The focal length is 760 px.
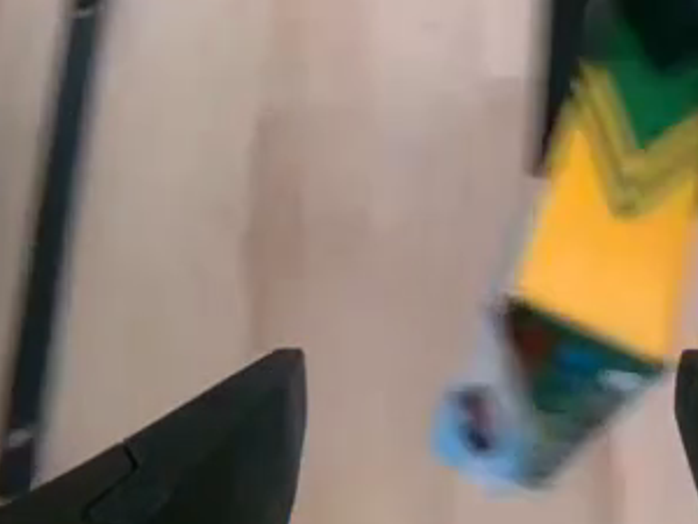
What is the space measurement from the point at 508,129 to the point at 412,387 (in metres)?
0.115

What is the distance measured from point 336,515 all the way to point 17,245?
15.3 cm

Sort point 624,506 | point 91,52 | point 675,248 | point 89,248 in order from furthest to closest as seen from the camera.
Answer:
point 91,52
point 89,248
point 624,506
point 675,248

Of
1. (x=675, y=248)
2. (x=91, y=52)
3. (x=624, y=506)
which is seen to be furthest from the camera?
(x=91, y=52)

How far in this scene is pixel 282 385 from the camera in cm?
9.4

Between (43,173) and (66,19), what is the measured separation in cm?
6.8

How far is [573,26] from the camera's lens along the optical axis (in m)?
0.129

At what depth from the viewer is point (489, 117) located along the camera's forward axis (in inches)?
12.23

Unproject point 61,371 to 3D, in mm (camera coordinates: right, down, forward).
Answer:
(-101, 39, 279)

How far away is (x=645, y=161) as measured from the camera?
120 millimetres

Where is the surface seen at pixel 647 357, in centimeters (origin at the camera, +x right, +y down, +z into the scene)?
(4.4, 1.4, 10.6)

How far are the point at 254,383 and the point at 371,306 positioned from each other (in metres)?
0.195

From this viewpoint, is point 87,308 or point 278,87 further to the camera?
point 278,87

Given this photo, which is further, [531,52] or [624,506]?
[531,52]

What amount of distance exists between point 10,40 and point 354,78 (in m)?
0.139

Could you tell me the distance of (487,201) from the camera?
0.300 meters

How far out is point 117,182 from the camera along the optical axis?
0.985ft

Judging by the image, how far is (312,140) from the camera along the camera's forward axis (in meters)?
0.306

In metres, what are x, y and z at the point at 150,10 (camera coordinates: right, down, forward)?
(-0.082, -0.105, 0.323)

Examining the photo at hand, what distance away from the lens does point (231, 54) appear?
31.7 centimetres

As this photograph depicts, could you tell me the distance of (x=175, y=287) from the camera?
0.288 m

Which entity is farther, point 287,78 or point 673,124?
point 287,78

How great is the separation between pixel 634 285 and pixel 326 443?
182 mm
